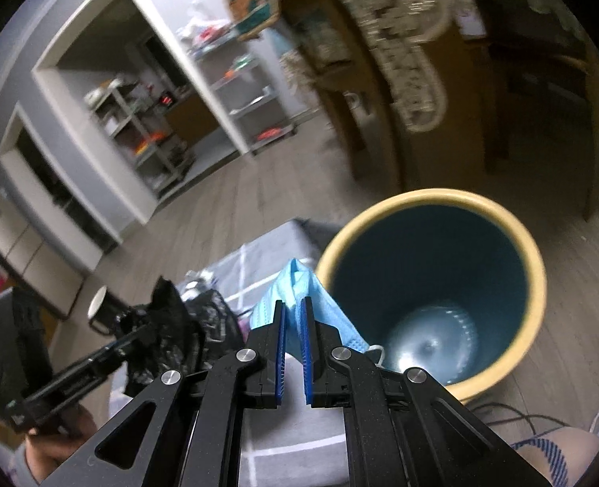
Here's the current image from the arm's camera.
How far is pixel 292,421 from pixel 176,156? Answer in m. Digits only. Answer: 2.877
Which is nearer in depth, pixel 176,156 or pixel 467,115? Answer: pixel 467,115
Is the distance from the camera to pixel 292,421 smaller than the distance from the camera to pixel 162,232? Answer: yes
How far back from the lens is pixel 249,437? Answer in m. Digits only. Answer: 0.210
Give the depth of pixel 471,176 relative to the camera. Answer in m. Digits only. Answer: 0.322
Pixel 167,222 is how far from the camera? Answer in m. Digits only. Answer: 1.584
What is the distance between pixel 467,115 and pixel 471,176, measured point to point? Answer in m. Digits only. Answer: 0.108
